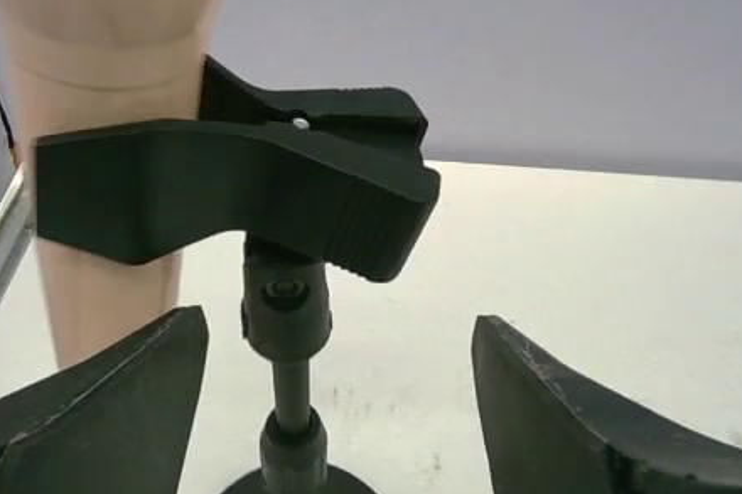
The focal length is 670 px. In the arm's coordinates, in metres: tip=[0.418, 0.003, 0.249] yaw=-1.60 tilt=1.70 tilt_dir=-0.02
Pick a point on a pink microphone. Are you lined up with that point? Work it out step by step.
Pink microphone: pixel (108, 24)
Where the gripper would land, going straight down: below the image
Error right in the image ≈ -0.039 m
Error up in the image ≈ 0.004 m
Image right, in the arm's axes = (cos(yaw), sin(yaw)) = (cos(-1.60), sin(-1.60)) = (-0.029, -1.000)
Image up, in the arm's axes = (-sin(yaw), cos(yaw)) = (1.000, -0.029)
Move = error right × image right + error up × image up = -0.039 × (-0.029, -1.000) + 0.004 × (1.000, -0.029) = (0.005, 0.039) m
New position = tip + move = (0.418, 0.003) + (0.005, 0.039) = (0.423, 0.042) m
Distance to move = √(0.005² + 0.039²) = 0.039 m
Lined up (within 0.02 m)? 0.039 ≥ 0.02, so no
